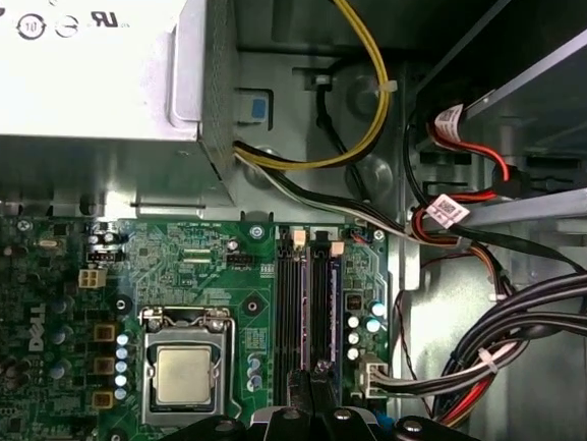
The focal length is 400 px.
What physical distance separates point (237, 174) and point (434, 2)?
0.139m

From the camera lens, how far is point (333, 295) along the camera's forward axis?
0.222 m

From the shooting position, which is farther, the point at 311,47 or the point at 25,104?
the point at 311,47

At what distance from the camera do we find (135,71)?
9.6cm

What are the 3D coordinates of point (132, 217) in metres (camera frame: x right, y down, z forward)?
(-0.095, -0.002, 0.235)

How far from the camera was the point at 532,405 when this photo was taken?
26.5 cm

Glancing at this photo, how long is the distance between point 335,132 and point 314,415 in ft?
0.584

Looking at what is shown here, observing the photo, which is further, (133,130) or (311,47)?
(311,47)

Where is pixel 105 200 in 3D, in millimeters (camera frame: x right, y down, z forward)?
(-104, -11, 220)

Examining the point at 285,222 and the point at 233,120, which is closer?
the point at 233,120

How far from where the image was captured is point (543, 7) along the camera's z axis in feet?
0.464

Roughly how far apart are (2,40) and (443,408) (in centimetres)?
21.8

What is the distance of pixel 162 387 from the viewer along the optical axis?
0.721 feet

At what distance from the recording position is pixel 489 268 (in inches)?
8.40

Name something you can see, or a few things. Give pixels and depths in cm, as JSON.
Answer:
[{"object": "green motherboard", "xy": [195, 270], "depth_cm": 23.2}, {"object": "grey power-supply box", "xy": [72, 69], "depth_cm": 9.5}]

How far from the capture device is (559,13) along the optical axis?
134 mm

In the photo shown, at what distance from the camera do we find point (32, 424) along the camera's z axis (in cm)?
21.8

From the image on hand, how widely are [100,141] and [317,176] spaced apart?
0.167 m
